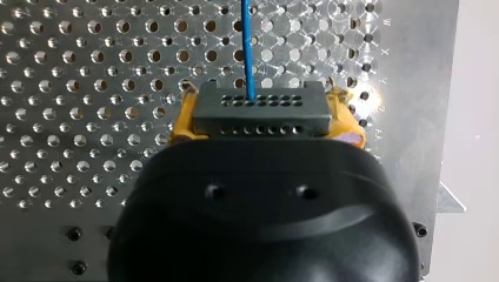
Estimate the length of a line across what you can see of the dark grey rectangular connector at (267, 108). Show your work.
Actual size ≈ 4.7 cm
Edge pixels: (194, 110), (328, 108)
Apparent size = √((328 − 194)² + (110 − 108)²) = 134 px
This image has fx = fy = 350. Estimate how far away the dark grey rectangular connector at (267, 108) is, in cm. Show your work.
Distance from the camera = focal length × actual size / apparent size = 350 × 4.7 / 134 = 12.3 cm
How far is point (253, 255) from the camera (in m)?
0.07
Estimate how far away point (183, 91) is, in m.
0.26
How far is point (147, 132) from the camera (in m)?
0.26
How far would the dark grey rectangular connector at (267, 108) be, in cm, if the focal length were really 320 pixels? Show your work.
Distance from the camera = focal length × actual size / apparent size = 320 × 4.7 / 134 = 11.2 cm
